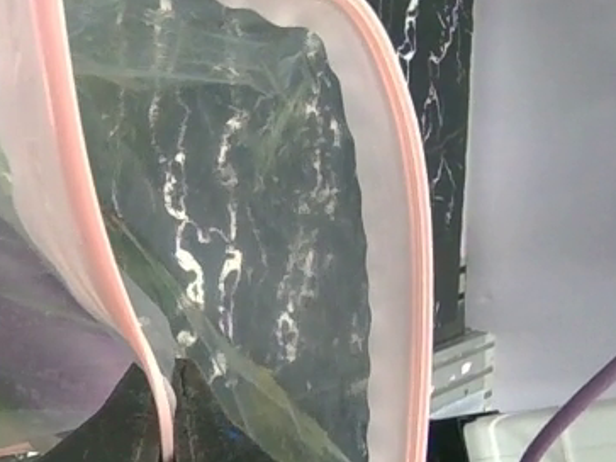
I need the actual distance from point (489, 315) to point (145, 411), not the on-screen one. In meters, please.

About 0.793 meters.

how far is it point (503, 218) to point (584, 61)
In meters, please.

About 0.172 meters.

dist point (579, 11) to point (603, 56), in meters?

About 0.051 meters.

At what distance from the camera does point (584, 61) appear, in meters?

About 0.770 meters.

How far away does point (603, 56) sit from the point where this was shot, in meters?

About 0.760 meters.

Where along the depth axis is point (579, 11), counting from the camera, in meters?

About 0.769 meters.

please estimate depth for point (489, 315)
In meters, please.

About 0.863 meters.

